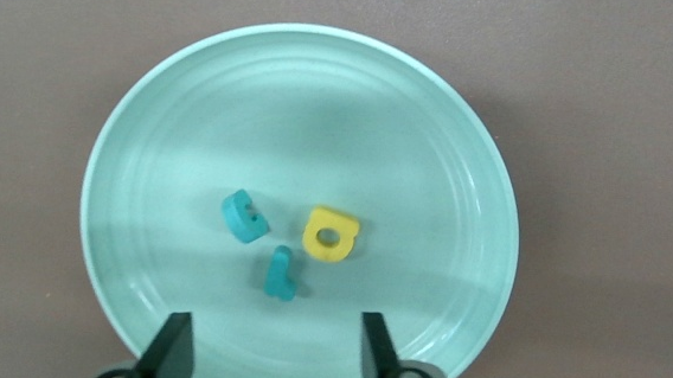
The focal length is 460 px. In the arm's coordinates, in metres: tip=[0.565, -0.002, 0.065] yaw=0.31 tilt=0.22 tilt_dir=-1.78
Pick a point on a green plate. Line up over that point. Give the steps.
Green plate: pixel (420, 107)
Going straight down, the gripper lands at: (298, 248)
Offset right in the image ~ 0.054 m
Offset up in the image ~ 0.071 m
Image right, in the arm's axes = (cos(yaw), sin(yaw)) = (cos(0.31), sin(0.31)) = (0.952, 0.305)
Image up, in the arm's axes = (-sin(yaw), cos(yaw)) = (-0.305, 0.952)
Move = offset right * image right + offset up * image up = 0.054 * (0.952, 0.305) + 0.071 * (-0.305, 0.952) = (0.030, 0.084) m
Goal = tip + move = (0.565, -0.002) + (0.030, 0.084) = (0.595, 0.082) m
Distance to move = sqrt(0.030**2 + 0.084**2) = 0.089 m
Lined up before the move (within 0.02 m)? 0.089 >= 0.02, so no
